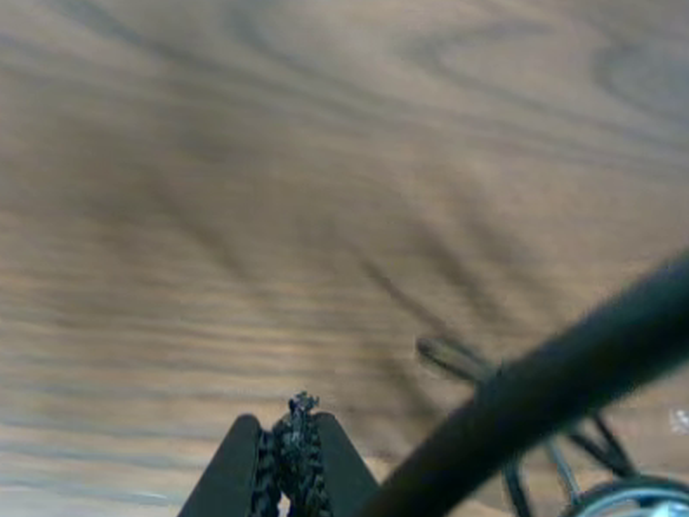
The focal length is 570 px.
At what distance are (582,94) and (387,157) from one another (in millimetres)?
154

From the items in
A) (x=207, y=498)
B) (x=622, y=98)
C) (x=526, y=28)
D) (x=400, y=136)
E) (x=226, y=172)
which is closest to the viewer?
(x=207, y=498)

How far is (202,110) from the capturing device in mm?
254

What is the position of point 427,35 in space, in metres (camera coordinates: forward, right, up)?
(0.323, 0.046, 0.126)

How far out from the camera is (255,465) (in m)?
0.079

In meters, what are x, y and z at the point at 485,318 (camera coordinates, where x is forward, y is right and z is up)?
(0.299, 0.071, -0.031)

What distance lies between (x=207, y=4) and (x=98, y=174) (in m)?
0.103

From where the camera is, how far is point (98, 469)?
207 millimetres

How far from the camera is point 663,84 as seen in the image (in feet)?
1.324

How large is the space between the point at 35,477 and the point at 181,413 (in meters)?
0.057

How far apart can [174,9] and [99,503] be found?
21.9 centimetres

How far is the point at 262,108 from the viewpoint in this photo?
26.8cm

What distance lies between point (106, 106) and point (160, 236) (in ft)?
0.204

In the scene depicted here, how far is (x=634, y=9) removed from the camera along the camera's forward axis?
408 mm

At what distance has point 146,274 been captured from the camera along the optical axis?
22.9 centimetres

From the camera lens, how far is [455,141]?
1.034 ft

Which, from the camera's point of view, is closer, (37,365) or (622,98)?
(37,365)

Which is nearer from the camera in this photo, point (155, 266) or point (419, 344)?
point (155, 266)

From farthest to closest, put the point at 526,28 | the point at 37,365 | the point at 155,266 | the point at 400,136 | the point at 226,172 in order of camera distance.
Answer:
the point at 526,28 → the point at 400,136 → the point at 226,172 → the point at 155,266 → the point at 37,365

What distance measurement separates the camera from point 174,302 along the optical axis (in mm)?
232

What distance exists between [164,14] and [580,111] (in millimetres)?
255

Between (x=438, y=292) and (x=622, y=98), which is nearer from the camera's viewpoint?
(x=438, y=292)

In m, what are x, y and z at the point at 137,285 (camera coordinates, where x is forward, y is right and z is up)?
(0.226, -0.086, -0.011)
